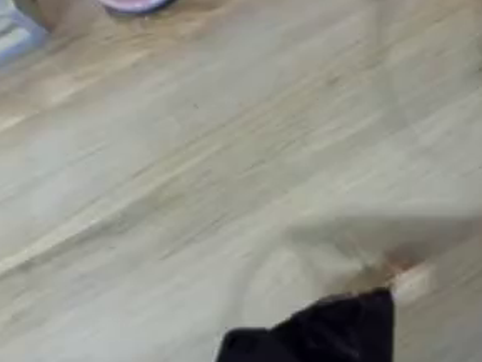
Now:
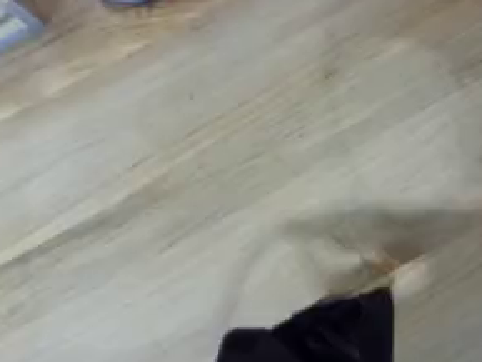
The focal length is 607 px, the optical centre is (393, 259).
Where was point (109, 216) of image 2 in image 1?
[113, 223]
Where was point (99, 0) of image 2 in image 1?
[103, 10]
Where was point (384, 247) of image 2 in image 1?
[385, 254]
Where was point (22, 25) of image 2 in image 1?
[27, 35]
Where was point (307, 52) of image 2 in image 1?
[310, 60]
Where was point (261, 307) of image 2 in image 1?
[262, 312]
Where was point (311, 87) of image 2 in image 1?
[313, 95]
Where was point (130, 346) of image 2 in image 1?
[134, 352]
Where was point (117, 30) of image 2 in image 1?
[122, 39]
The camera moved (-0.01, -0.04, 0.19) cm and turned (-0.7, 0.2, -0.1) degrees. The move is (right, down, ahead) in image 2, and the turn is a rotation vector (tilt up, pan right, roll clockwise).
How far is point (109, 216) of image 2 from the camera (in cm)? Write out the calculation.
Same point in image 1: (113, 223)
Lens distortion: small
With the camera's turn undone = (113, 223) rotated by (0.7, -0.2, 0.1) degrees = (110, 215)
Parallax in x = 110 - 109 = 1 px, too small to triangulate
Estimated depth ≈ 43.4 cm
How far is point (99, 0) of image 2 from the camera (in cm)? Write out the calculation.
Same point in image 1: (103, 10)
Lens distortion: small
With the camera's turn undone = (103, 10) rotated by (0.7, -0.2, 0.1) degrees = (99, 0)
Parallax in x = 99 - 99 = 0 px, too small to triangulate
Estimated depth ≈ 43.9 cm
